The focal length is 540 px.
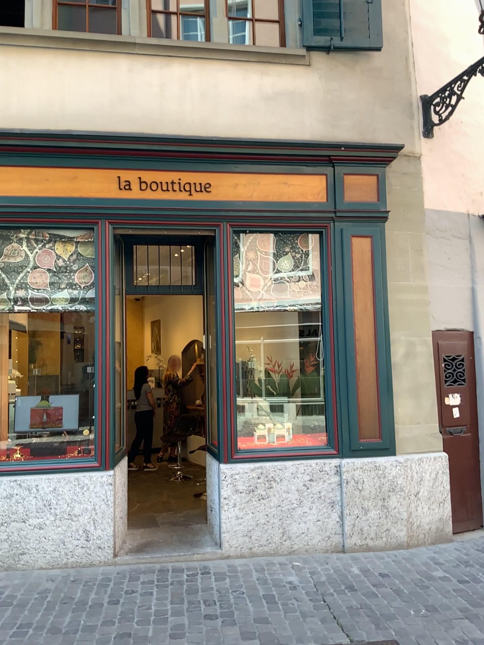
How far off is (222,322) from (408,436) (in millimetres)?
1976

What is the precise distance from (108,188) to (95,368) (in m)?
1.53

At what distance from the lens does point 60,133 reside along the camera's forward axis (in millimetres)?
4516

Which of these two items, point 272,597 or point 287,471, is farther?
point 287,471

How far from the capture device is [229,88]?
4918mm

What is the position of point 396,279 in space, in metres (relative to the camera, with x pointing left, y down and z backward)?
(-1.41, -0.38, -4.98)

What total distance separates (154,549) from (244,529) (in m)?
0.78

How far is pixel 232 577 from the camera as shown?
407 centimetres

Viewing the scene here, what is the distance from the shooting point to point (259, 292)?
194 inches

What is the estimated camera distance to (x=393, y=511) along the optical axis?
186 inches

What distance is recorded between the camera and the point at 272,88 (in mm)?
4992

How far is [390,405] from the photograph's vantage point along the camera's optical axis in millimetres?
4848

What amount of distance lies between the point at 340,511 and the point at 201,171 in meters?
3.19

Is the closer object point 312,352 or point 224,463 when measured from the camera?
point 224,463

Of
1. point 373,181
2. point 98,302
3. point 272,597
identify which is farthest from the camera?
point 373,181

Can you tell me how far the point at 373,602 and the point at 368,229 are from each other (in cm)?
303

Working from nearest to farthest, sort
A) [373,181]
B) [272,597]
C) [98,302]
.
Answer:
[272,597]
[98,302]
[373,181]

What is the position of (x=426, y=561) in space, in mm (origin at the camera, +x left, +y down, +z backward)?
(-1481, 1953, -4359)

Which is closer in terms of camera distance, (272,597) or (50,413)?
(272,597)

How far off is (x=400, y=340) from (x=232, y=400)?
165cm

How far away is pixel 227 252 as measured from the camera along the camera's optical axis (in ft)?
15.7

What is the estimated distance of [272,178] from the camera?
15.8 ft

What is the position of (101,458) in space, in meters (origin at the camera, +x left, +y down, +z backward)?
(1.17, 1.14, -4.44)
